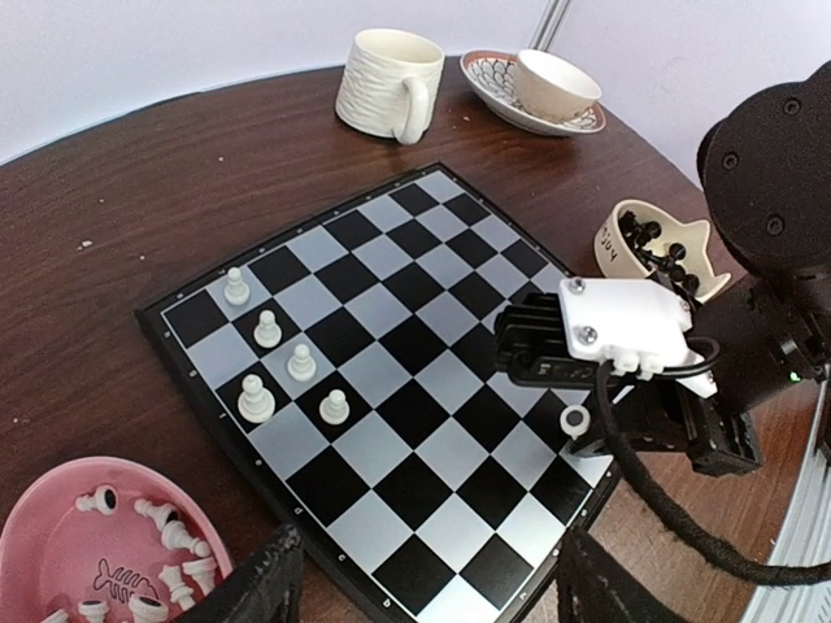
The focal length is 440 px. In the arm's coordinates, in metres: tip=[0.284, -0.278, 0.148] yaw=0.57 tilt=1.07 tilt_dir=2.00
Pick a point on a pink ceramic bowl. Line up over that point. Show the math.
Pink ceramic bowl: pixel (127, 557)
Spot straight below the gripper: (370, 573)
Error right in the picture: about -0.125 m
Error up in the picture: about -0.012 m, ignoring height (the point only appears above the landing spot because of the viewpoint)
Picture right, in the arm's axes = (cos(yaw), sin(yaw)) = (cos(0.57), sin(0.57)) = (0.842, 0.540)
Picture up, in the arm's axes = (-sin(yaw), cos(yaw)) = (-0.540, 0.842)
Move = error right * picture right + error up * picture up = -0.125 * (0.842, 0.540) + (-0.012) * (-0.540, 0.842) = (-0.099, -0.078) m
Target = tip + move = (0.284, -0.278) + (-0.099, -0.078) = (0.185, -0.356) m
Distance to move = sqrt((-0.099)^2 + (-0.078)^2) = 0.126 m
Lined up to begin with (within 0.02 m)? 0.126 >= 0.02, so no
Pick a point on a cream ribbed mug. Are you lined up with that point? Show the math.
Cream ribbed mug: pixel (387, 91)
Spot straight below the gripper: (370, 573)
Error right in the picture: about -0.024 m, ignoring height (the point only appears right of the landing spot because of the viewpoint)
Error up in the picture: about 0.374 m
Picture right, in the arm's axes = (cos(yaw), sin(yaw)) = (cos(0.57), sin(0.57)) = (0.842, 0.540)
Picture up, in the arm's axes = (-sin(yaw), cos(yaw)) = (-0.540, 0.842)
Move = error right * picture right + error up * picture up = -0.024 * (0.842, 0.540) + 0.374 * (-0.540, 0.842) = (-0.222, 0.302) m
Target = tip + move = (0.284, -0.278) + (-0.222, 0.302) = (0.062, 0.024) m
Distance to move = sqrt((-0.222)^2 + 0.302^2) = 0.375 m
Lined up (within 0.02 m)? 0.375 >= 0.02, so no
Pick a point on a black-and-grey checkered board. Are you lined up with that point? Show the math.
Black-and-grey checkered board: pixel (436, 500)
Spot straight below the gripper: (370, 573)
Error right in the picture: about 0.034 m
Error up in the picture: about 0.041 m
Picture right, in the arm's axes = (cos(yaw), sin(yaw)) = (cos(0.57), sin(0.57)) = (0.842, 0.540)
Picture up, in the arm's axes = (-sin(yaw), cos(yaw)) = (-0.540, 0.842)
Move = error right * picture right + error up * picture up = 0.034 * (0.842, 0.540) + 0.041 * (-0.540, 0.842) = (0.006, 0.053) m
Target = tip + move = (0.284, -0.278) + (0.006, 0.053) = (0.290, -0.225) m
Distance to move = sqrt(0.006^2 + 0.053^2) = 0.053 m
Lined up (within 0.02 m)? 0.053 >= 0.02, so no
